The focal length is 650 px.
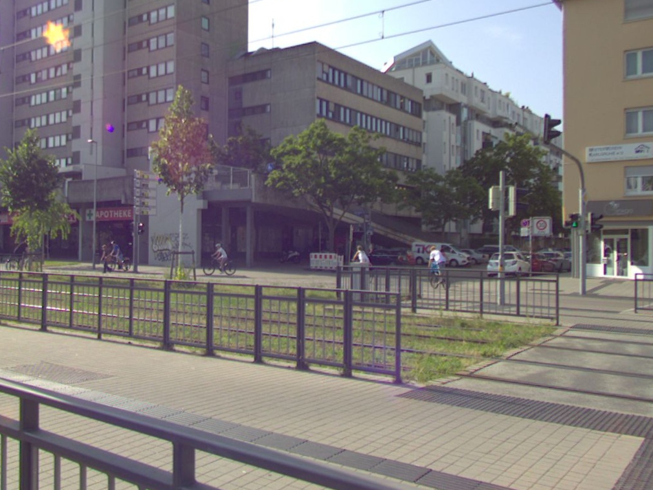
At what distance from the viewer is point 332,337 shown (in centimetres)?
1146

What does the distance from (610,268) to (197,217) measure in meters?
25.4

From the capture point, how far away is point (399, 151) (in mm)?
80073

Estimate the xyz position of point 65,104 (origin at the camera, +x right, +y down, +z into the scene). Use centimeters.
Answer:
(-3063, -1607, 7158)

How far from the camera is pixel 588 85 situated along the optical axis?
3510 cm

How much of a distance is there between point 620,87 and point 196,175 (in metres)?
23.2

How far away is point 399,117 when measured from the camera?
262 ft

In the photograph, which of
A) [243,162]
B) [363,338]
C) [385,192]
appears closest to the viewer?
[363,338]

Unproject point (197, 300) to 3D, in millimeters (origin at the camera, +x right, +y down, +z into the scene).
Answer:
(-3614, 1490, 17732)

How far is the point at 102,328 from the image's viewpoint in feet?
37.3

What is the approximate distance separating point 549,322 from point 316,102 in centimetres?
5218

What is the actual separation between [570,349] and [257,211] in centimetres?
4041

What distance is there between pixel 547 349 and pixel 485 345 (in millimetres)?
891

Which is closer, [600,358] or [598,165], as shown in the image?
[600,358]

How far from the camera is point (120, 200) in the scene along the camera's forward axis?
157ft

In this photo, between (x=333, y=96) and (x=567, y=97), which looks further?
(x=333, y=96)

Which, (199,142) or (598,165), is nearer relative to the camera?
(199,142)

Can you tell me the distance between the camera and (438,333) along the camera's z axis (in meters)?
12.2

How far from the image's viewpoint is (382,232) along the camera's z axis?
5988cm

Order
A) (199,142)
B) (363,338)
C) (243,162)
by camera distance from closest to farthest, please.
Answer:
(363,338) < (199,142) < (243,162)

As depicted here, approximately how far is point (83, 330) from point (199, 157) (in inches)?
419

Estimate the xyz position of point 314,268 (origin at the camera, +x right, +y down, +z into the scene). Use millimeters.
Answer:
(-912, 1449, 42702)

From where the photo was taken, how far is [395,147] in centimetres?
7896
